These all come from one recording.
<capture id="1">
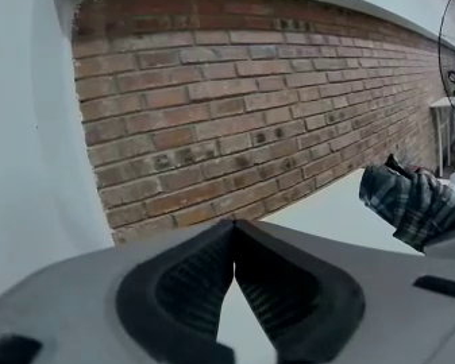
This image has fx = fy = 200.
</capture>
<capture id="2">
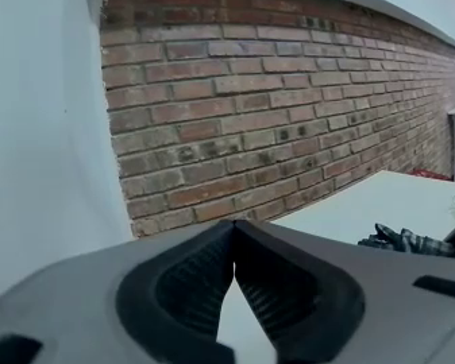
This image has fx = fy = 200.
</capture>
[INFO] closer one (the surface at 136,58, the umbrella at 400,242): The umbrella at 400,242
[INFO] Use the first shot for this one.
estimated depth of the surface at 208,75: 0.55 metres
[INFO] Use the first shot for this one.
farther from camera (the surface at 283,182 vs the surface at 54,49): The surface at 283,182
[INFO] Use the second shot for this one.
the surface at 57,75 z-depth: 0.25 metres
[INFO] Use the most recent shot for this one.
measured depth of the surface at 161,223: 0.58 metres
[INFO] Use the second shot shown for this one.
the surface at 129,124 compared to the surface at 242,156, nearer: The surface at 129,124
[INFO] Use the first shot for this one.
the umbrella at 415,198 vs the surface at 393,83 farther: The surface at 393,83
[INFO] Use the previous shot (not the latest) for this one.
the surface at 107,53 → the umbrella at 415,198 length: 0.69 metres
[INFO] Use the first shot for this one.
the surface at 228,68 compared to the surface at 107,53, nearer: The surface at 107,53
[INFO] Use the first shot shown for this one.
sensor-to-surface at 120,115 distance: 0.49 metres
